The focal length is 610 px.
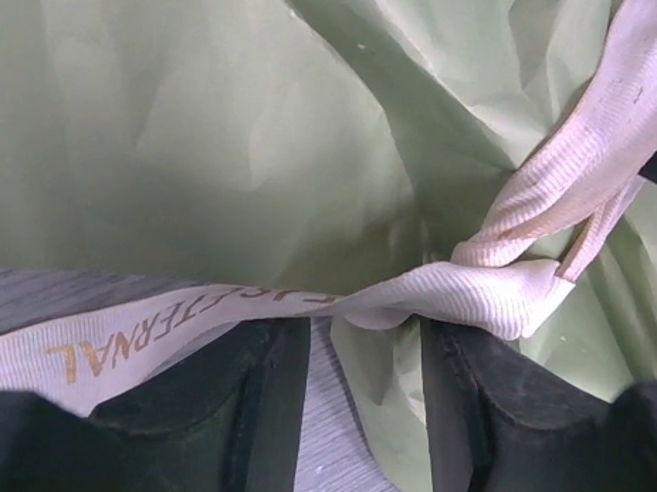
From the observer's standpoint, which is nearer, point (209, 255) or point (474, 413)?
point (474, 413)

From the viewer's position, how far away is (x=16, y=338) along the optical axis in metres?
0.151

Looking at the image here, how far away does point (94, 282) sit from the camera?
15.7 cm

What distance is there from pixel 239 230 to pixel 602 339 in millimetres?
106

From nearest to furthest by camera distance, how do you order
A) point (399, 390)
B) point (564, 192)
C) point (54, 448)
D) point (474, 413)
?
point (54, 448) → point (474, 413) → point (564, 192) → point (399, 390)

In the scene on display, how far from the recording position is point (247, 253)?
0.110 meters

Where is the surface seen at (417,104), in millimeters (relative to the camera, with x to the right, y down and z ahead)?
(14, -22, 96)

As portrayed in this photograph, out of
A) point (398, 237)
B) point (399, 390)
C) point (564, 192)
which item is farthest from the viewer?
point (399, 390)

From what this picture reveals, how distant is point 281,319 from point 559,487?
0.076 m

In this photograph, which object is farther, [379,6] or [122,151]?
[122,151]

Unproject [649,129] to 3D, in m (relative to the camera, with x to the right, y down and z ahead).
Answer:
(0.055, -0.020, 0.100)

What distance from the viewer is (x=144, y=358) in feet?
0.530

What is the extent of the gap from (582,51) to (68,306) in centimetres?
12.9

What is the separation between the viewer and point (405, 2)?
0.083m

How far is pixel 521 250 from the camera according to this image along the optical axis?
103 mm

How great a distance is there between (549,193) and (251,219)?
0.050 meters

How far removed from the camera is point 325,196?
0.357 ft

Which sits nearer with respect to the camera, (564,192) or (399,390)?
(564,192)

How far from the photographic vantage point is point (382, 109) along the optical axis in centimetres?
10.4

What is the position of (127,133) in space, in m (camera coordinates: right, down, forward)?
(-0.033, -0.019, 0.103)

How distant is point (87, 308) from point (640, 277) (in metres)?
0.138

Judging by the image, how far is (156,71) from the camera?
0.322 ft

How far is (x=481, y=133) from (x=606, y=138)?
23mm
